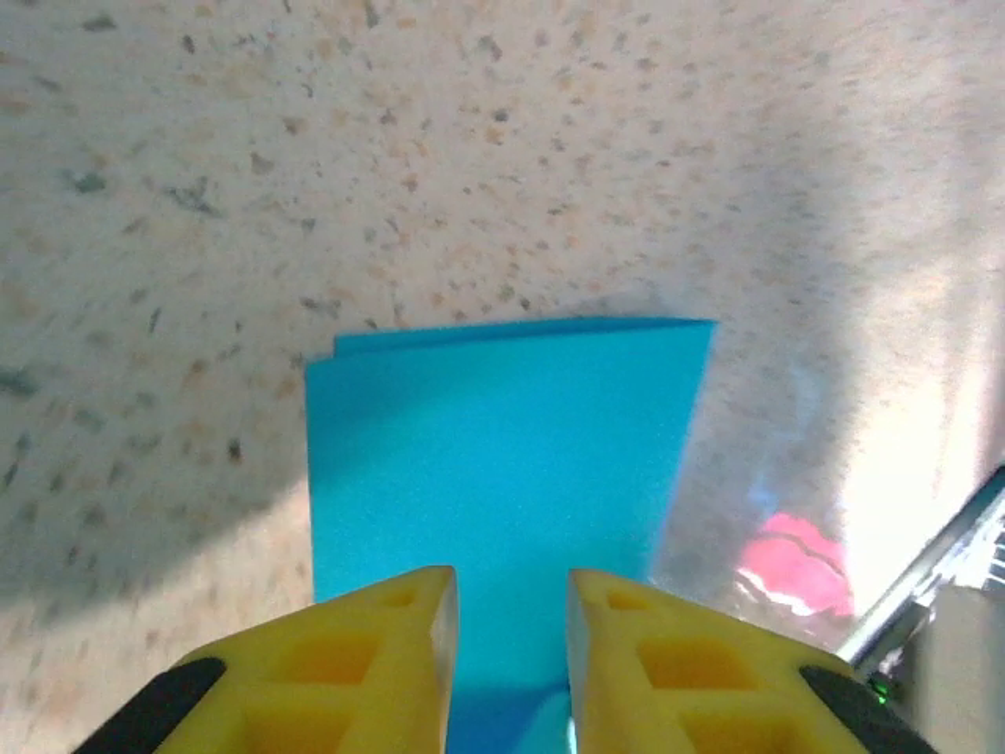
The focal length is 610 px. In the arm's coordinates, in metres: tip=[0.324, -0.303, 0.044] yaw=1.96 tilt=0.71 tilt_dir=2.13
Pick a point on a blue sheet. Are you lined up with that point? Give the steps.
Blue sheet: pixel (507, 454)
Spot straight below the gripper: (399, 507)
Error right in the picture ≈ 0.026 m
Error up in the picture ≈ 0.003 m
Picture right, in the arm's axes = (cos(yaw), sin(yaw)) = (cos(1.96), sin(1.96)) = (-0.379, 0.925)
Picture up, in the arm's axes = (-sin(yaw), cos(yaw)) = (-0.925, -0.379)
Move = error right * picture right + error up * picture up = 0.026 * (-0.379, 0.925) + 0.003 * (-0.925, -0.379) = (-0.013, 0.023) m
New position = tip + move = (0.324, -0.303) + (-0.013, 0.023) = (0.311, -0.280) m
Distance to move = sqrt((-0.013)^2 + 0.023^2) = 0.026 m
Lined up (within 0.02 m)? 0.026 >= 0.02, so no
